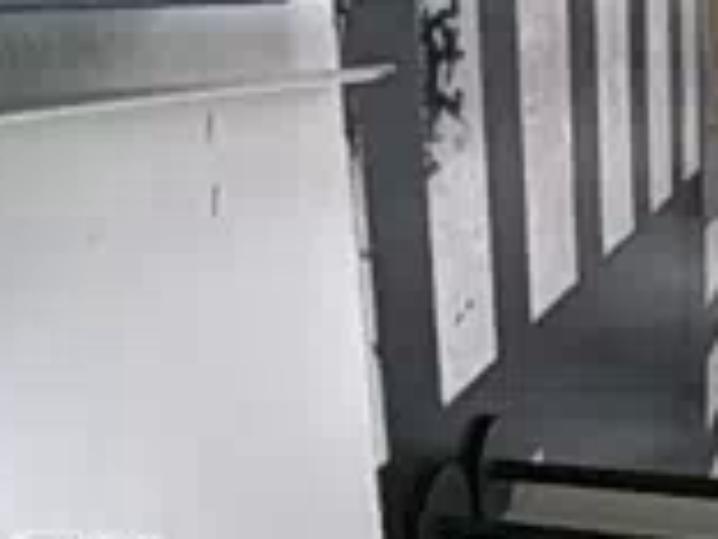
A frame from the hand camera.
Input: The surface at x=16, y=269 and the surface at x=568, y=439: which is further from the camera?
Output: surface at x=568, y=439
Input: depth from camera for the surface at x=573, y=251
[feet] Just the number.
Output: 12.2
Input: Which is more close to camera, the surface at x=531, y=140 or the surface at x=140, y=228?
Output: surface at x=140, y=228
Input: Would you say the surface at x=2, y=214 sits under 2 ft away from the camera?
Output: yes
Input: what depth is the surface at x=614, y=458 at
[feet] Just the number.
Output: 14.5
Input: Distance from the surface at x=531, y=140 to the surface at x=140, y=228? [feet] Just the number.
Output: 9.4
